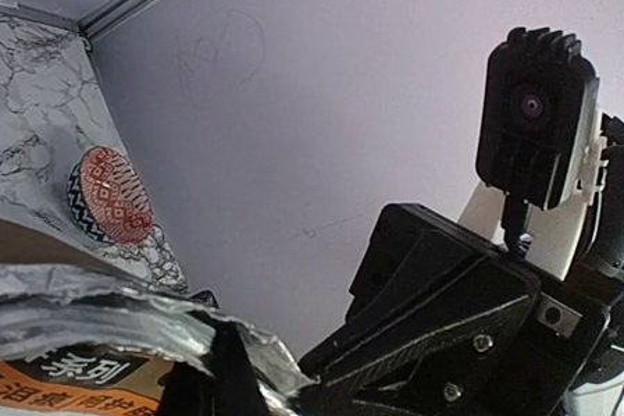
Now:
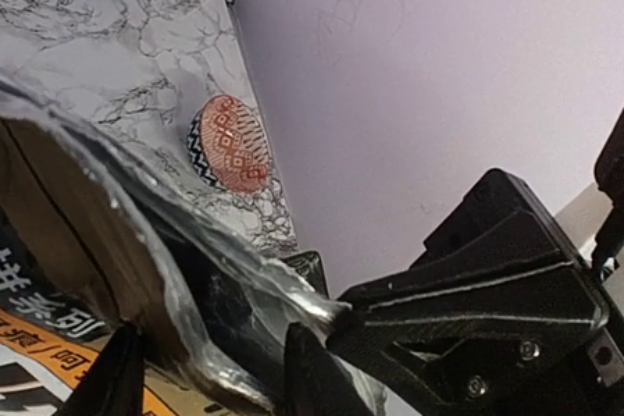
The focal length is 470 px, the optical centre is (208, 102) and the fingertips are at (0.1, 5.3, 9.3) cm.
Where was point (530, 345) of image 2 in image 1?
[482, 338]
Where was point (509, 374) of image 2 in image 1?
[476, 369]
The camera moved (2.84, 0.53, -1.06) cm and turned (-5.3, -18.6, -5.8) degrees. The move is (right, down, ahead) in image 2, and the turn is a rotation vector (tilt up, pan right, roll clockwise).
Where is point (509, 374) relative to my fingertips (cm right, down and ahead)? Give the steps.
In image 1: (476, 369)
Lens distortion: large, but it has little effect on this depth
With the camera's turn undone = (476, 369) rotated by (5.3, 18.6, 5.8) degrees = (670, 417)
Parallax in x = 670 − 509 = 161 px
Pixels from centre = 670 − 208 = 462 px
Depth = (focal length × move right − pixels from centre × move ahead) / parallax = (470 × 2.84 − 462 × (-1.06)) / 161 = (1334.8 − (-489.72)) / 161 = 1824.52 / 161 = 11.3 cm
Right of the camera ≈ 9.7 cm
Down from the camera ≈ 8.8 cm
From the fingertips = (right, down, depth) − fingertips = (9.7, 8.8, 11.3) − (0.1, 5.3, 9.3) = (9.6, 3.5, 2.0) cm
Between the fingers? no
